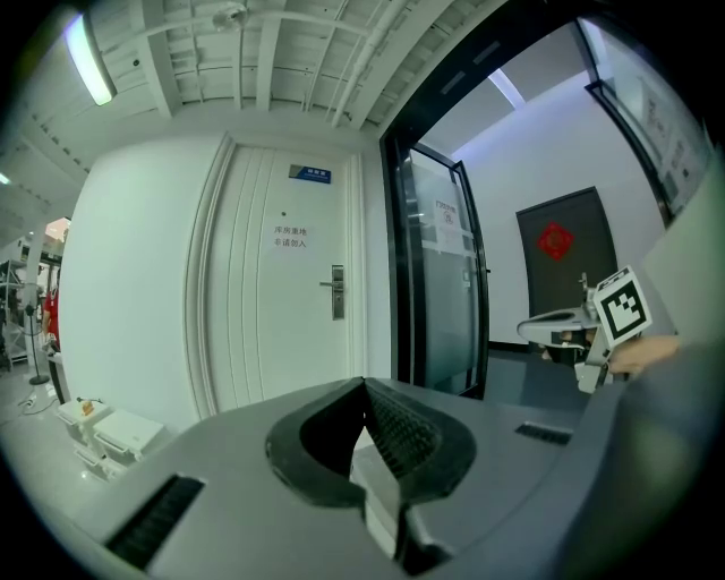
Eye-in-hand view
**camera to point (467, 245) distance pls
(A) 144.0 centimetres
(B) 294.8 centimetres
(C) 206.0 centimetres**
A

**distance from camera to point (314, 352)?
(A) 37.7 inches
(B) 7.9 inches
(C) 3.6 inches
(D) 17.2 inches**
A

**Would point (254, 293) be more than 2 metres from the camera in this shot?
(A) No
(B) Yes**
A

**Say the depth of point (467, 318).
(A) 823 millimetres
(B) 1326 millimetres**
B

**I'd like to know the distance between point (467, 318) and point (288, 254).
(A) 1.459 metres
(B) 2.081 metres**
A

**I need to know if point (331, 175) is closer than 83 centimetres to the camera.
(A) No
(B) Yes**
A

